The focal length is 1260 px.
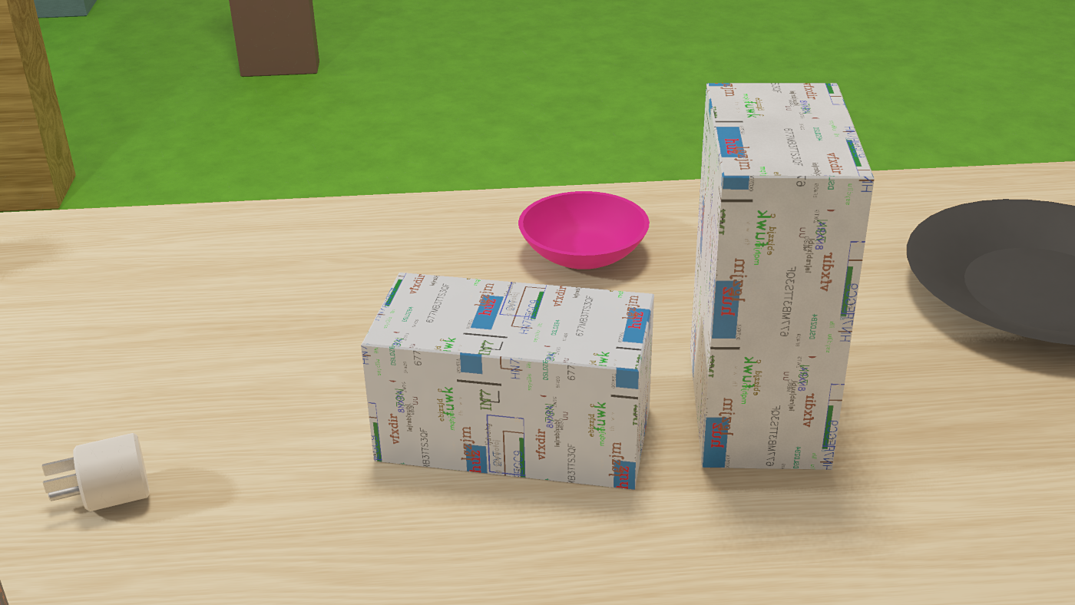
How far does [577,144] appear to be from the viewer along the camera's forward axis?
9.271ft

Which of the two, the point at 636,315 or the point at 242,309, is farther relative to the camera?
the point at 242,309

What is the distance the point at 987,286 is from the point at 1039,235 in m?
0.070

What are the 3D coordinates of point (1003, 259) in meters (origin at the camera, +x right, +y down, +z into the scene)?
(0.284, -0.026, 0.766)

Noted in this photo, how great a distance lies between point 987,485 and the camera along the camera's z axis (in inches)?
23.61

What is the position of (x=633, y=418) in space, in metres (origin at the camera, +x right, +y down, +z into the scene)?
(0.044, 0.053, 0.577)

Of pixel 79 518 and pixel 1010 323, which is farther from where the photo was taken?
pixel 1010 323

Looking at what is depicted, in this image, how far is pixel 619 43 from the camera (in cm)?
333.4

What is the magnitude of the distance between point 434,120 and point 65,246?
7.136 feet

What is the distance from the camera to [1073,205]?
829 millimetres

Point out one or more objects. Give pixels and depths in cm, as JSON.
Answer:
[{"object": "plug", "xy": [100, 473], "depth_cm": 58.0}]

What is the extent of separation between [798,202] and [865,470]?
0.508ft

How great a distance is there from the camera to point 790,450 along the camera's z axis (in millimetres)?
605

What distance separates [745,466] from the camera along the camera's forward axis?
24.07 inches

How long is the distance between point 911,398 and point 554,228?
253 mm

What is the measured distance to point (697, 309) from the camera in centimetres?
64.8

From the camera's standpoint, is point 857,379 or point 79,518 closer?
point 79,518

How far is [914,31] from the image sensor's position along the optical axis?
3375 millimetres
